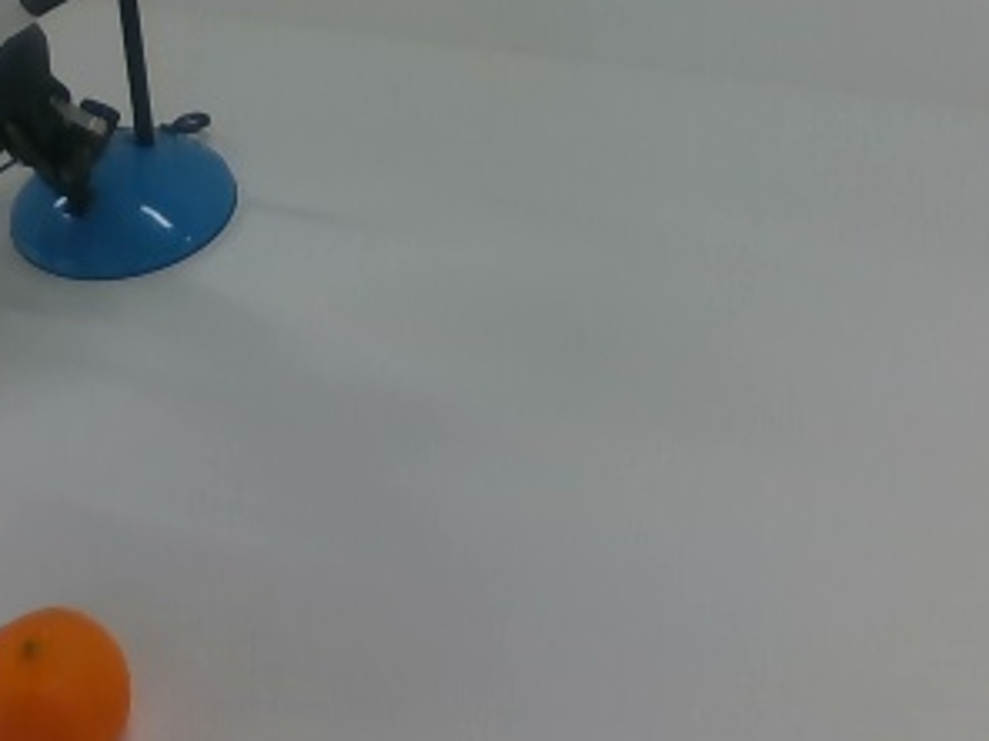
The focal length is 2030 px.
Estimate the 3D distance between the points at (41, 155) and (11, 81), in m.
0.082
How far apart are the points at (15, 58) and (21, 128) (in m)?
0.063
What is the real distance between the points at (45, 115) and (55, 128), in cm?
1.5
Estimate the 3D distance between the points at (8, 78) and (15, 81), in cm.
0.6
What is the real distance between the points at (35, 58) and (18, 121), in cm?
5.0
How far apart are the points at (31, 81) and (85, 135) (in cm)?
5.3
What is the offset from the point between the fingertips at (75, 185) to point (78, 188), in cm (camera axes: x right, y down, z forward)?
0.4, 0.1, -1.8
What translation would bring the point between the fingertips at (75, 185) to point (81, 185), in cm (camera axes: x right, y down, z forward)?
0.6, -0.1, -2.5
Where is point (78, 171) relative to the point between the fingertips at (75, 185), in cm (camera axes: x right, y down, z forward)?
0.8, -1.0, -6.1
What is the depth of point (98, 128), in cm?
111.5
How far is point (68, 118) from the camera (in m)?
1.112
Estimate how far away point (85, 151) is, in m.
1.122
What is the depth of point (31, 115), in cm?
111.1
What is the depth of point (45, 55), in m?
1.096
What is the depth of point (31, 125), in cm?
112.3
